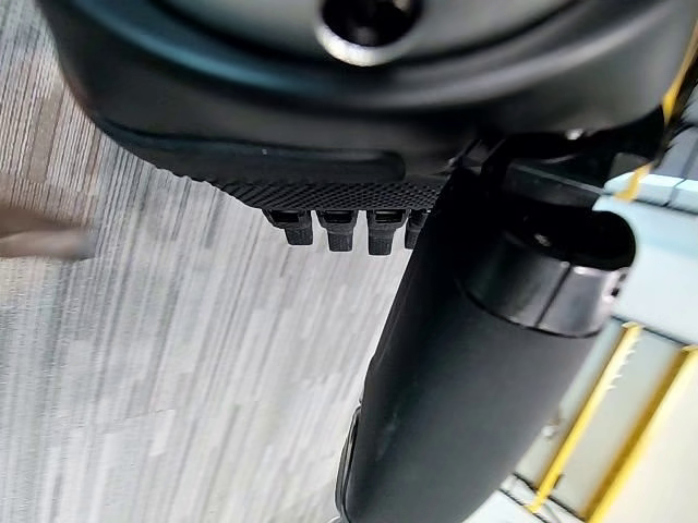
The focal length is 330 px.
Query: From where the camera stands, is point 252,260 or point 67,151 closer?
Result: point 67,151
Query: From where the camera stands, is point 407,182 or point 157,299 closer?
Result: point 407,182
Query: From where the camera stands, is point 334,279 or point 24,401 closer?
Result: point 24,401
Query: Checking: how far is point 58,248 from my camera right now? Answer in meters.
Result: approximately 0.488 m
